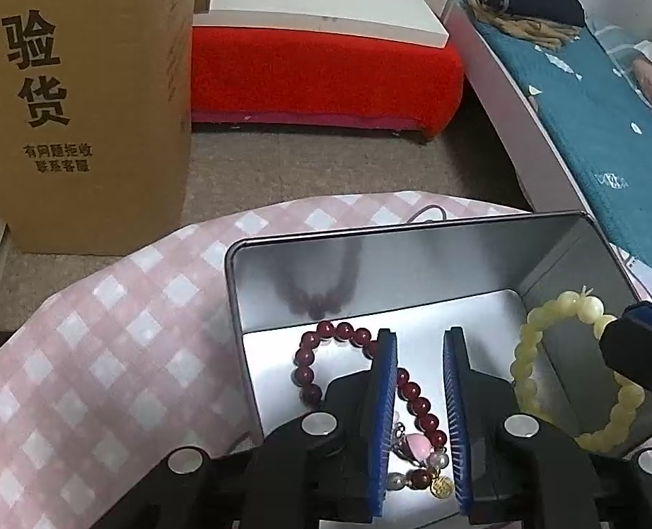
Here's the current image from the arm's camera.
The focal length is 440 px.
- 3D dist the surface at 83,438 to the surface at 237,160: 111.4 centimeters
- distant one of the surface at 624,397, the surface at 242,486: the surface at 624,397
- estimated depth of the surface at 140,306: 18.0 centimeters
